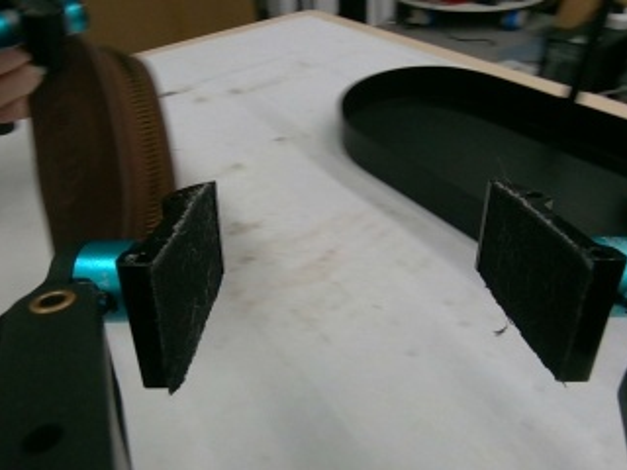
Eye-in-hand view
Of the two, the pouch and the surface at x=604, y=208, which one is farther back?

The surface at x=604, y=208.

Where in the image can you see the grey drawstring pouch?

Not in the image.

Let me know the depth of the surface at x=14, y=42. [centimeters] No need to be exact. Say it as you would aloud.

Nineteen centimetres.

